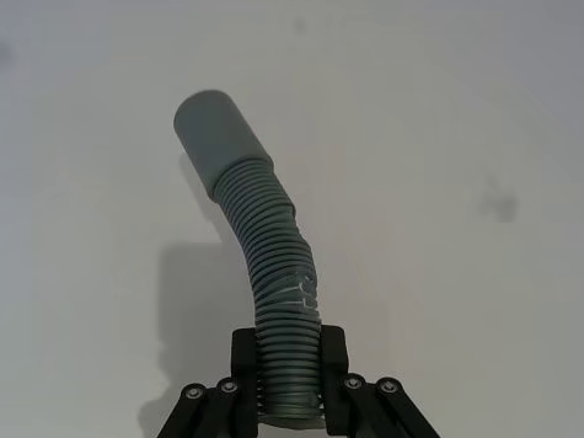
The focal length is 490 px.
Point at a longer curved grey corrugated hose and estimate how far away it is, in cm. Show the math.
Location: (277, 271)
Opposite edges: (213, 90), (312, 428)
Span in the image = sqrt((312 - 213)^2 + (428 - 90)^2) = 352 px
Physical span: about 13.2 cm
Depth = focal length * physical span / span in the image = 490 * 13.2 / 352 = 18.4 cm
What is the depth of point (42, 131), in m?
0.27
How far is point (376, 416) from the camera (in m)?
0.14
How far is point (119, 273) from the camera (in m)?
0.22
